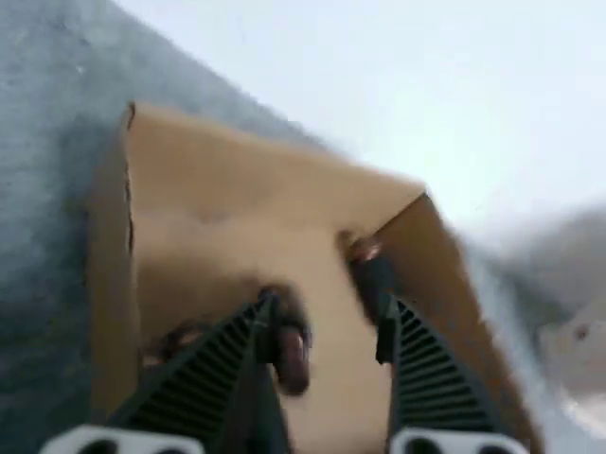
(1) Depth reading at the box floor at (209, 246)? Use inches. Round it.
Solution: roughly 7 inches
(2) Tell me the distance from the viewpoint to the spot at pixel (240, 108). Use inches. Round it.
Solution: roughly 10 inches
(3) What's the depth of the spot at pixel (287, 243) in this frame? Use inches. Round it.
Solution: roughly 9 inches
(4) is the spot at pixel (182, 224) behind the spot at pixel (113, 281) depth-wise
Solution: yep
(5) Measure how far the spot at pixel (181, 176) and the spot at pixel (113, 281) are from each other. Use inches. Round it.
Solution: roughly 2 inches
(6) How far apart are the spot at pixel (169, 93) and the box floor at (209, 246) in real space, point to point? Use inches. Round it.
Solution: roughly 4 inches
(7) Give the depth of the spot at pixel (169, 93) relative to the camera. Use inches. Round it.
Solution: roughly 9 inches
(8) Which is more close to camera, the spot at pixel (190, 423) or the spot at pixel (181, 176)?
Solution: the spot at pixel (190, 423)
